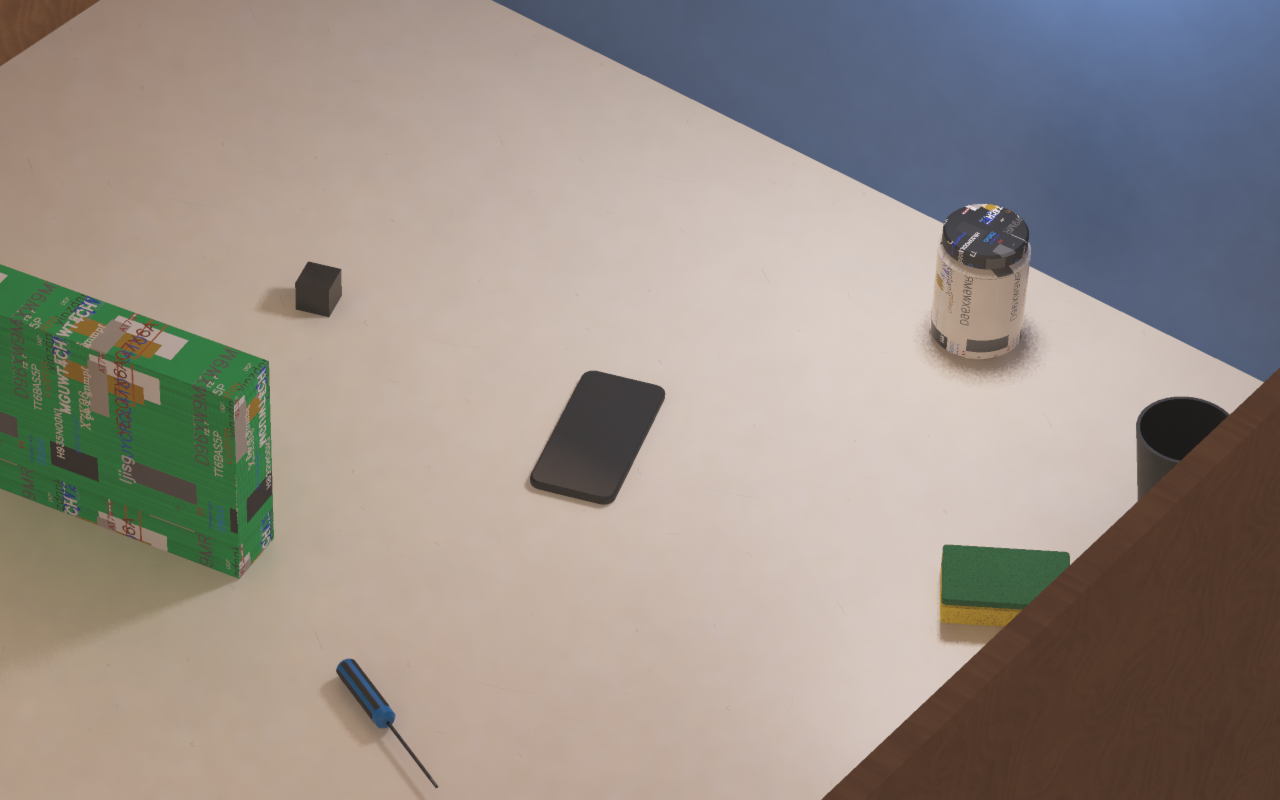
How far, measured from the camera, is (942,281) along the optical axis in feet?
12.838

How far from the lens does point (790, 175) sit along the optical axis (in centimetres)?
412.9

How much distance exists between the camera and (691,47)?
4172 millimetres

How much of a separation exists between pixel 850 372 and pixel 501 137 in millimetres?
426

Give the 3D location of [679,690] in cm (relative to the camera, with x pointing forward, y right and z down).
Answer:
(364.3, 3.0, 22.3)

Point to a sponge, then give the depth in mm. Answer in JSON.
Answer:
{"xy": [993, 582], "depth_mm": 3707}

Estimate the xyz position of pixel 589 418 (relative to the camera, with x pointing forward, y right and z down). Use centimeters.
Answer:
(386.7, -4.1, 1.5)

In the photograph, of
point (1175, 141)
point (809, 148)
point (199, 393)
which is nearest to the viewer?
point (199, 393)

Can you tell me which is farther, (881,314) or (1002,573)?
(881,314)

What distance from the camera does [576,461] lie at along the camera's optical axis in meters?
3.827

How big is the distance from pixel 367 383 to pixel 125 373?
316mm

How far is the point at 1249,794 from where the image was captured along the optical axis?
3.370 metres

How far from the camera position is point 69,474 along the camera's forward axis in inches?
147.31

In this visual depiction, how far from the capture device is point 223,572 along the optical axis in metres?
3.726

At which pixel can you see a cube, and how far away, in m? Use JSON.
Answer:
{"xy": [318, 289], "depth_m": 3.949}

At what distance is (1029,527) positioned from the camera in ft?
12.453

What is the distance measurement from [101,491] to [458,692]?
33.9 centimetres

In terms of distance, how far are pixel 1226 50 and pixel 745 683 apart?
0.641m

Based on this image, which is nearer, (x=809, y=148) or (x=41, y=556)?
(x=41, y=556)
